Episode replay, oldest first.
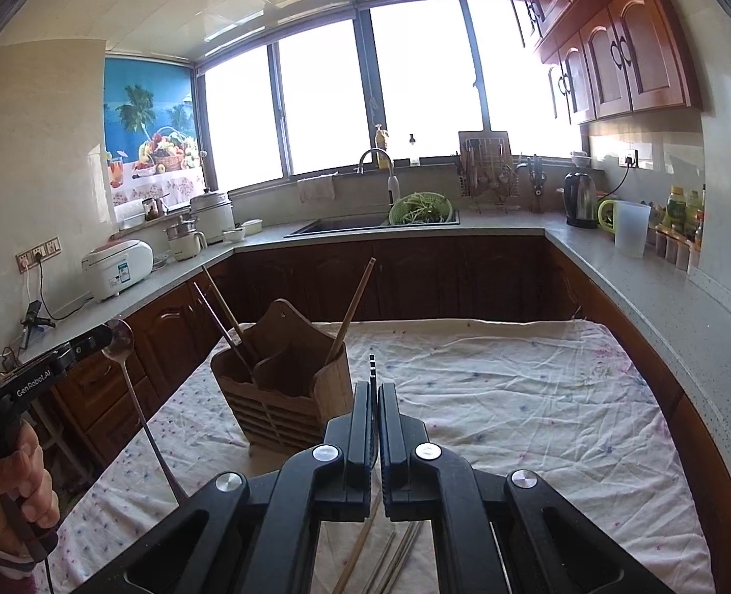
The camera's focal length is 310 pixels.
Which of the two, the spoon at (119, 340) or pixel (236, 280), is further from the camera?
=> Pixel (236, 280)
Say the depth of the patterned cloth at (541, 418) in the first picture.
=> Approximately 0.337 m
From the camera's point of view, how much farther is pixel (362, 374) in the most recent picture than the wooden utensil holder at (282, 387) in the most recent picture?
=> Approximately 0.166 m
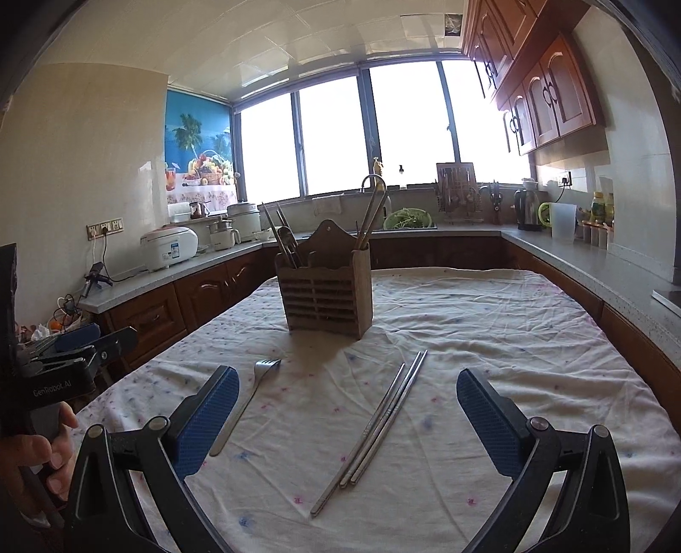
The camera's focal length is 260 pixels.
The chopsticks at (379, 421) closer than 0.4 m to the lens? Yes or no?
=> Yes
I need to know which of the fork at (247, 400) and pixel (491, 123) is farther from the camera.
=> Pixel (491, 123)
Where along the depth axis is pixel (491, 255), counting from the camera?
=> Approximately 1.215 m
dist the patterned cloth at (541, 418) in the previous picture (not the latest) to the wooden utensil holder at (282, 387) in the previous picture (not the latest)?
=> Approximately 0.324 m
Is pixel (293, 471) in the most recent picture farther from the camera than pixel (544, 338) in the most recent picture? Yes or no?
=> No
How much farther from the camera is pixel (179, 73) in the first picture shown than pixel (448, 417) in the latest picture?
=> 1.368 m
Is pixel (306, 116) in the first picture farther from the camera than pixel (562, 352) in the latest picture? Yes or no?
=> Yes
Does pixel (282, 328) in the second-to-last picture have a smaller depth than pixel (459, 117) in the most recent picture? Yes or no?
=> Yes
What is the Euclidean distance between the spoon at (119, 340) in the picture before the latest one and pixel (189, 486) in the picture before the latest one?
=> Approximately 0.228 m
